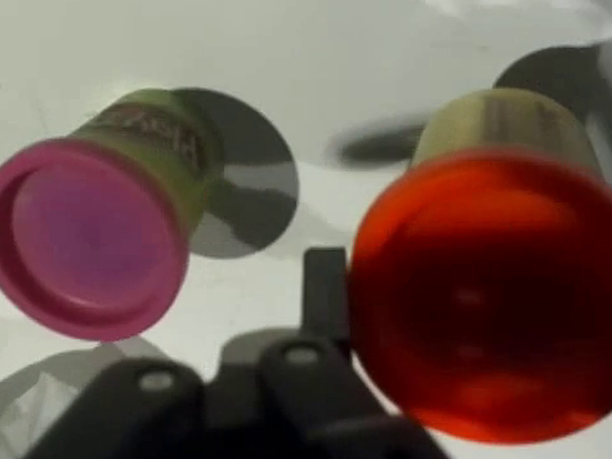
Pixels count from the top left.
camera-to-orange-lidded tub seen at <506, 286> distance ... 0.15 metres
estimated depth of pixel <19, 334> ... 0.31 metres
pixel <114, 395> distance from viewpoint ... 0.12 metres
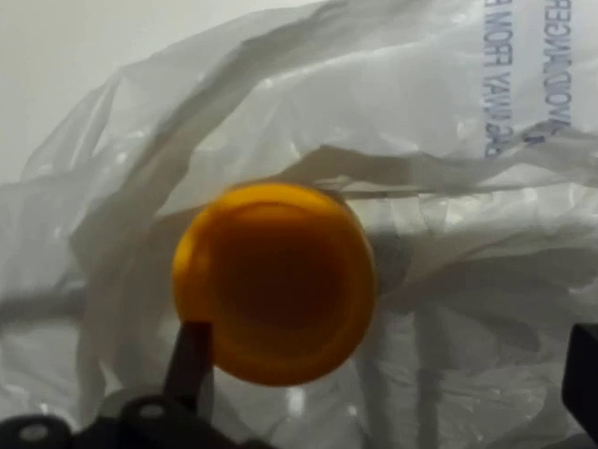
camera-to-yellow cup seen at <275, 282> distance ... 0.16 metres
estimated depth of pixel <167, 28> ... 0.21 metres
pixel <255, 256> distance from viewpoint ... 0.16 metres
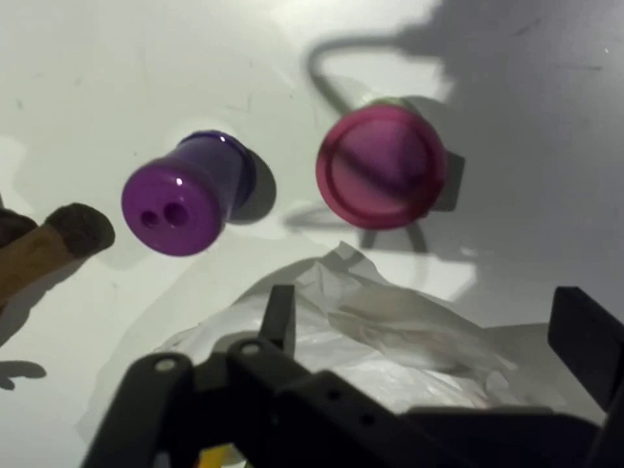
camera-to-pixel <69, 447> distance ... 0.41 metres
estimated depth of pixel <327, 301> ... 0.24 metres
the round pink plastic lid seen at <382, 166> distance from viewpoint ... 0.19 metres
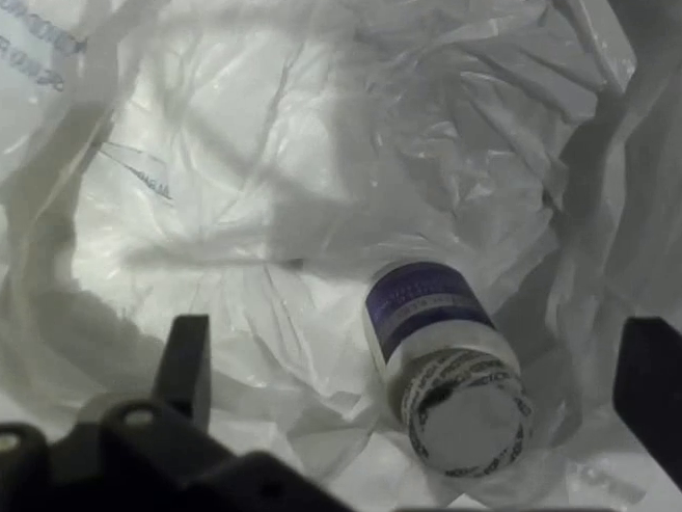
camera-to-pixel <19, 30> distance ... 0.21 metres
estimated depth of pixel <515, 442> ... 0.25 metres
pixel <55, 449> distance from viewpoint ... 0.11 metres
